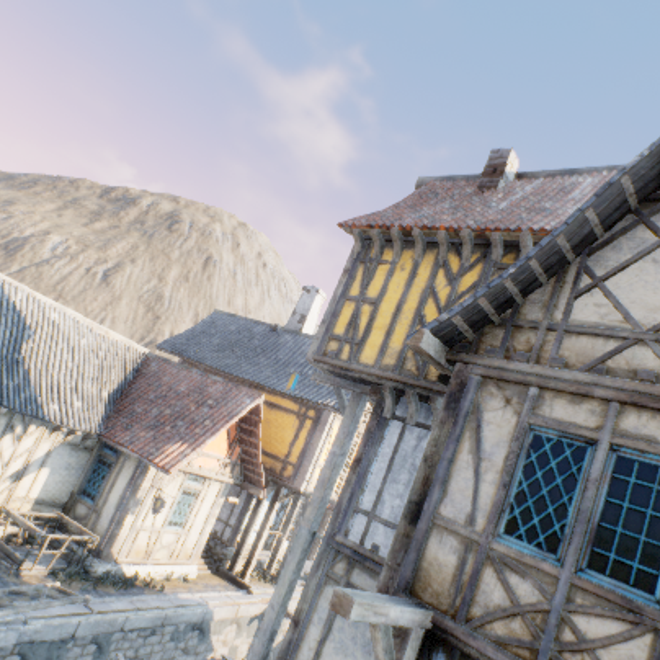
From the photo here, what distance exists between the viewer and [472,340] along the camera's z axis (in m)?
7.00

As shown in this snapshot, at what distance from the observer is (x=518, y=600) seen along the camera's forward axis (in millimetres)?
5281

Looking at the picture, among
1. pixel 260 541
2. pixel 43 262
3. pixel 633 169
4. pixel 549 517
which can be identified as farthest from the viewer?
pixel 43 262

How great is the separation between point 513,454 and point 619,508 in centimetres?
115

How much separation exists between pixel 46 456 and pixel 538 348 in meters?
13.7

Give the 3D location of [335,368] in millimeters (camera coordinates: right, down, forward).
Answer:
(101, 782, 10404)

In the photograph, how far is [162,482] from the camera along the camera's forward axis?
50.0 ft

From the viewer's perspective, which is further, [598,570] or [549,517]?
[549,517]

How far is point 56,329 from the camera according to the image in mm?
15599

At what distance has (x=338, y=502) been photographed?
32.5 ft

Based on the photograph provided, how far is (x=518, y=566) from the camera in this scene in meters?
5.42

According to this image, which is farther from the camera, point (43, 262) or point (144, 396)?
point (43, 262)

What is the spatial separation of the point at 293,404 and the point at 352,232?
32.7 feet

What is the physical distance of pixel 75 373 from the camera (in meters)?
15.7

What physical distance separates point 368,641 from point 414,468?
2848mm

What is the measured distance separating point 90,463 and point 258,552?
710 centimetres

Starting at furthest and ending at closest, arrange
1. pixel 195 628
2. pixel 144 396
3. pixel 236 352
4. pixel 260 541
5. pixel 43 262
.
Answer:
1. pixel 43 262
2. pixel 236 352
3. pixel 260 541
4. pixel 144 396
5. pixel 195 628

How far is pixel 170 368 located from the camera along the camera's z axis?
1832 cm

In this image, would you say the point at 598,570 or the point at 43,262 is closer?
the point at 598,570

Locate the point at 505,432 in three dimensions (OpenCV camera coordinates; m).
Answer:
(2.05, 1.21, 6.15)

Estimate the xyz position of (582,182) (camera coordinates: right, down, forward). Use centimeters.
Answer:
(510, -298, 1077)

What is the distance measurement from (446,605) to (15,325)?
13529 millimetres

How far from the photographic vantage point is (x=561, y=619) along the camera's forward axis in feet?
16.4
